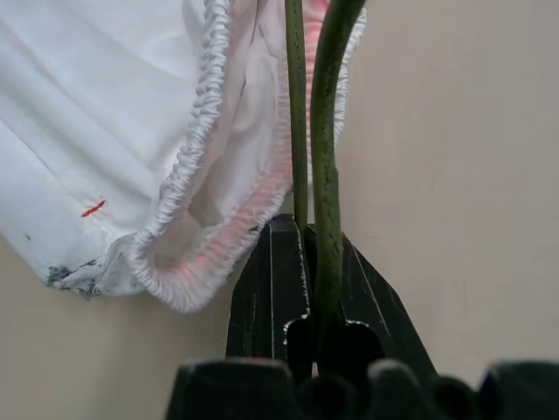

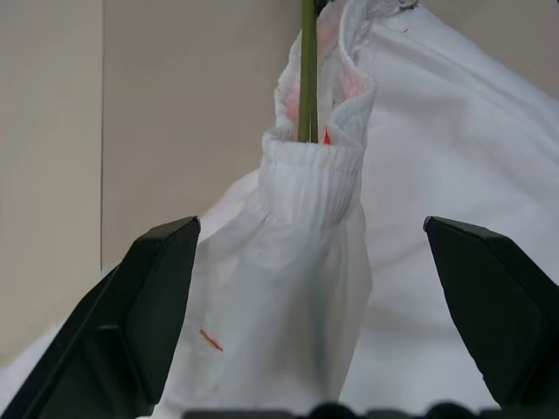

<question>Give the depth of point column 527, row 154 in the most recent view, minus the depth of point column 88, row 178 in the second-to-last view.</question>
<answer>8.3 cm</answer>
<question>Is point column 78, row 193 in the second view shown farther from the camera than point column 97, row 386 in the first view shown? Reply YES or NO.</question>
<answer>YES</answer>
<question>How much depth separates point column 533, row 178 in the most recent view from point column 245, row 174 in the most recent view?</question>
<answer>5.4 cm</answer>
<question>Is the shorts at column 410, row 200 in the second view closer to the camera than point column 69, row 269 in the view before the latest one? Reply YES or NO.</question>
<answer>NO</answer>
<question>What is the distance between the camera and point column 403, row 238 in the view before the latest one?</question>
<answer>13.8 cm</answer>
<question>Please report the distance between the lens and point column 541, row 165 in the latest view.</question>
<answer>19.8 cm</answer>
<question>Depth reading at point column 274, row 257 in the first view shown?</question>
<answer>7.0 cm</answer>
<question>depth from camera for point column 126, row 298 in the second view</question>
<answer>6.3 cm</answer>
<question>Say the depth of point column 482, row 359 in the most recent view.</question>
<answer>7.8 cm</answer>
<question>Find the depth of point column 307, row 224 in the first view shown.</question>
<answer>8.3 cm</answer>
